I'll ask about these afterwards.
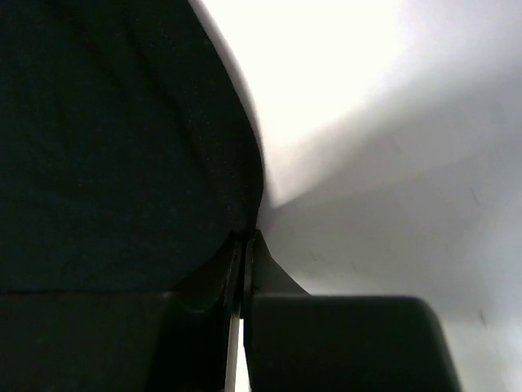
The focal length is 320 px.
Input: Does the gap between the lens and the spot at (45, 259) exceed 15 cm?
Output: Yes
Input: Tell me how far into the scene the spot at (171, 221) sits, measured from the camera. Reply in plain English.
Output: Close to 16.2 cm.
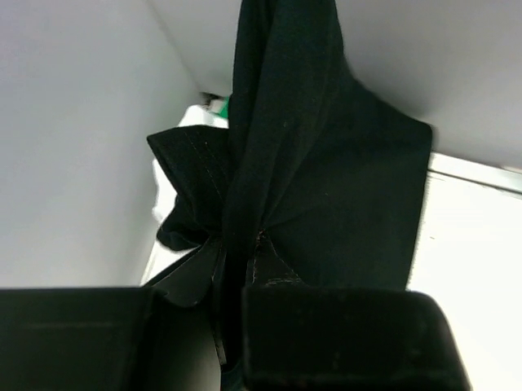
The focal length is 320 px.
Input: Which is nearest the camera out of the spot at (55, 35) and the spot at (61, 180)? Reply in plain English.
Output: That's the spot at (55, 35).
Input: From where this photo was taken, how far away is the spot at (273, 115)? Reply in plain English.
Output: Maybe 11.7 cm.
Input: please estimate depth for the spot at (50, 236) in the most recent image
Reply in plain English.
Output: Looks like 24.4 cm.
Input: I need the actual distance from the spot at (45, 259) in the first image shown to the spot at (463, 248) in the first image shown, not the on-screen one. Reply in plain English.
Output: Best guess: 25.1 cm.
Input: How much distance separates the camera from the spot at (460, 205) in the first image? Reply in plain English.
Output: Depth: 10.9 cm.
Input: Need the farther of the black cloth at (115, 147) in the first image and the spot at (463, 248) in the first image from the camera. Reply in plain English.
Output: Probably the black cloth at (115, 147) in the first image.
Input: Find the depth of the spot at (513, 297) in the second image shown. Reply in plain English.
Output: I'd estimate 30.7 cm.
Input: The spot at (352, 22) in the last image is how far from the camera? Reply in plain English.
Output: The depth is 22.1 cm.
